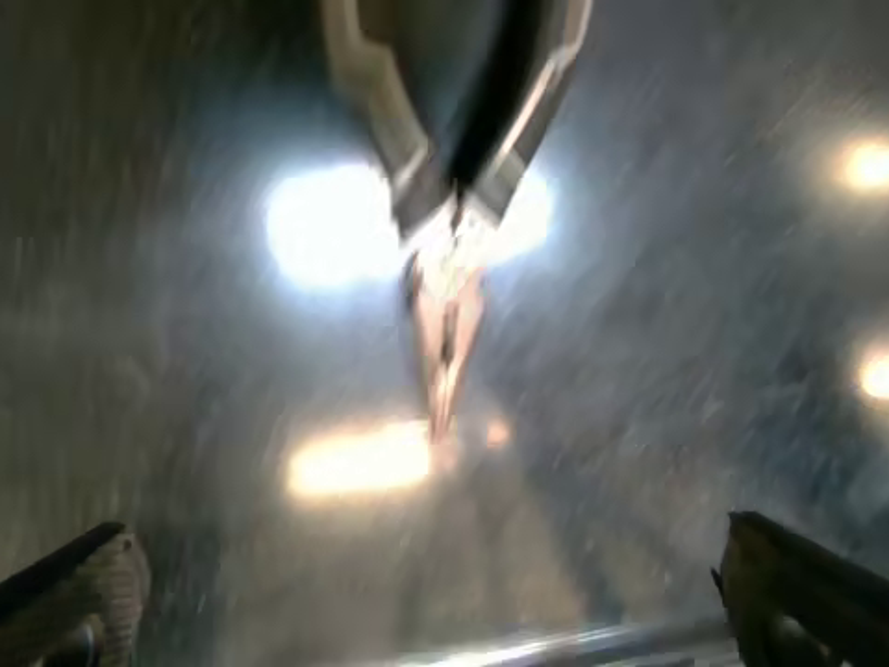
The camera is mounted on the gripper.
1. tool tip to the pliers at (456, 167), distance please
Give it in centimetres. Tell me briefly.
That's about 10.2 centimetres.
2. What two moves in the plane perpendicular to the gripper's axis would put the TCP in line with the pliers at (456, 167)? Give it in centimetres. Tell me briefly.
The gripper should go 0.5 centimetres right and 4.3 centimetres up.
